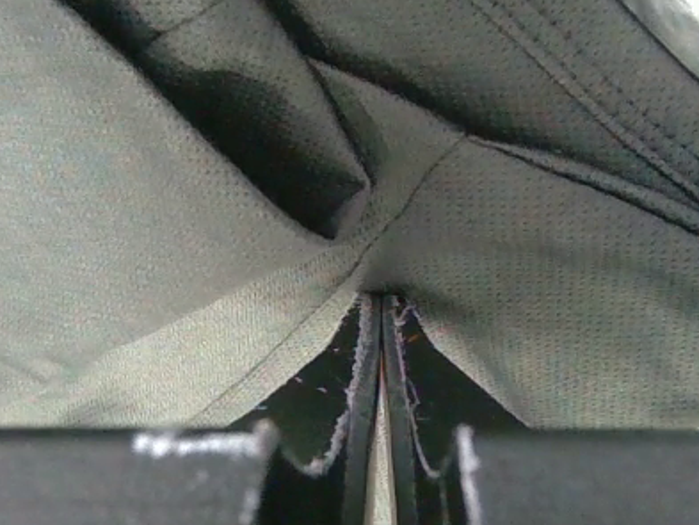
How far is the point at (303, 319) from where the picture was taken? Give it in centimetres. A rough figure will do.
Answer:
16
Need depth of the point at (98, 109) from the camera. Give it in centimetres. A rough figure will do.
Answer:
13
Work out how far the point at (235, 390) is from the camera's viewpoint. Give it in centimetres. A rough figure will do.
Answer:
18
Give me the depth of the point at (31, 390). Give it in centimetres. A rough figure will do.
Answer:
21
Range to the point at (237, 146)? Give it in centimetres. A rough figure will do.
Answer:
13
